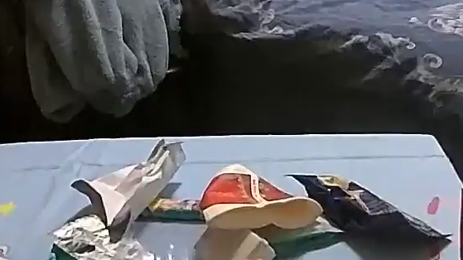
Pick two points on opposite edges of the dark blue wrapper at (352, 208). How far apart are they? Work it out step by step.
Physical span ≈ 12.4 cm
Opposite edges: (291, 174), (418, 245)
Span in the image = √((418 - 291)² + (245 - 174)²) = 145 px
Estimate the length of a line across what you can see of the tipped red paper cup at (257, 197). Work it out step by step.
Physical span ≈ 8.2 cm
Opposite edges: (200, 197), (309, 197)
Span in the image = 309 - 200 = 109 px
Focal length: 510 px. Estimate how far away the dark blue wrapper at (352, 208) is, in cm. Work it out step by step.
Depth = focal length × physical span / span in the image = 510 × 12.4 / 145 = 43.6 cm
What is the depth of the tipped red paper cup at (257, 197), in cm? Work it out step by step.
Depth = focal length × physical span / span in the image = 510 × 8.2 / 109 = 38.4 cm
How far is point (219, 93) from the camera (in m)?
1.064
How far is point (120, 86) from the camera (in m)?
0.871
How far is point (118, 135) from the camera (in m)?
1.040
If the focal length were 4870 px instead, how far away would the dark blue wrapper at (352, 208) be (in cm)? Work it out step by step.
Depth = focal length × physical span / span in the image = 4870 × 12.4 / 145 = 416.5 cm
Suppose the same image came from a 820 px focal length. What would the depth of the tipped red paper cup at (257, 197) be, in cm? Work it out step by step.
Depth = focal length × physical span / span in the image = 820 × 8.2 / 109 = 61.7 cm
